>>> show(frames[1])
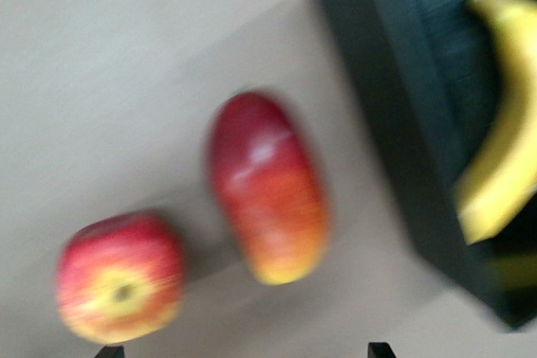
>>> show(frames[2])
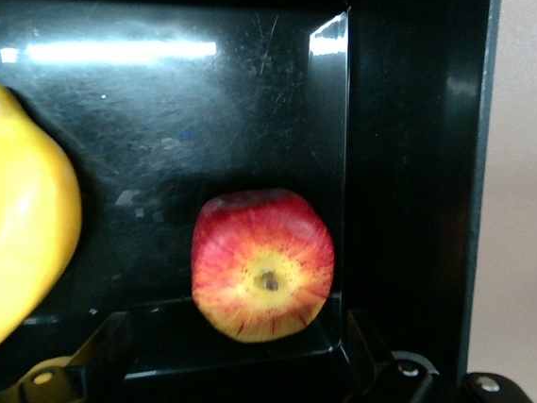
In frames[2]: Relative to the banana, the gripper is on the right.
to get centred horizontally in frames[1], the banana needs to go left.
